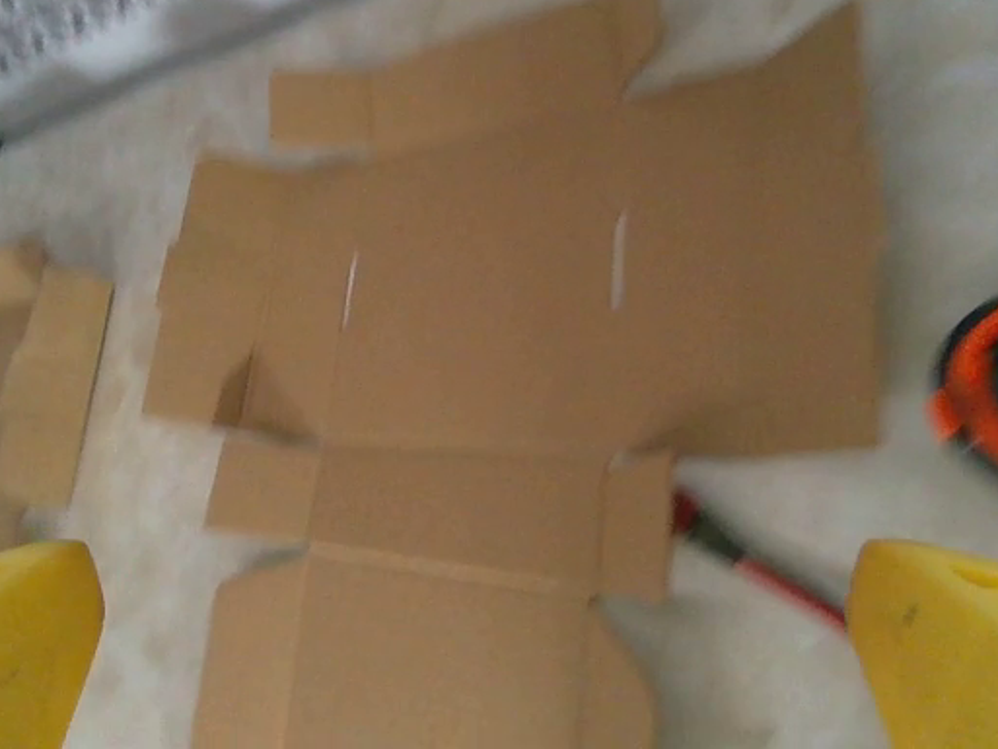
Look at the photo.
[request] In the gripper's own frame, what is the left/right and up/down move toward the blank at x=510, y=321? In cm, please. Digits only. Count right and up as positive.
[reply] [1.7, -8.2]
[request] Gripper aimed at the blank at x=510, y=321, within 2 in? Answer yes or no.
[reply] No.
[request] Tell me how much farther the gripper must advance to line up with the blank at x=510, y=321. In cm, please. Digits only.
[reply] 21.9
